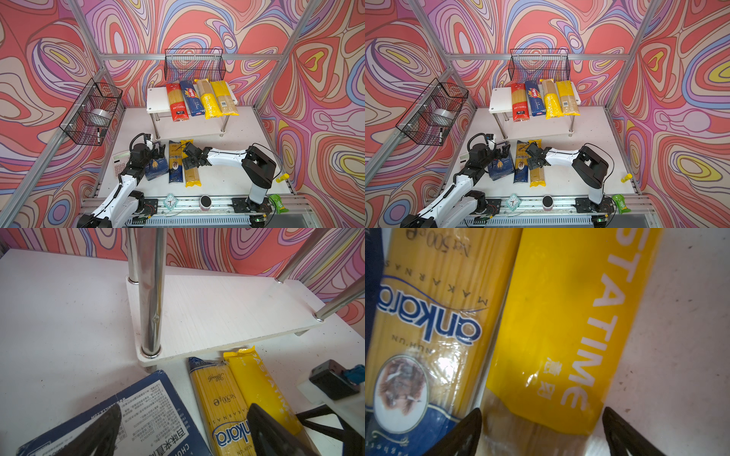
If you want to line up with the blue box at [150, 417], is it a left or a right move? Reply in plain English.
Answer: For the blue box at [150, 417], it's left.
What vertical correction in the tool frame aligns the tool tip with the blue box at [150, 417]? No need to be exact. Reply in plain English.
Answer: Looks like 43mm down.
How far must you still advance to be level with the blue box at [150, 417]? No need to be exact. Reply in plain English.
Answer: About 25mm along the axis.
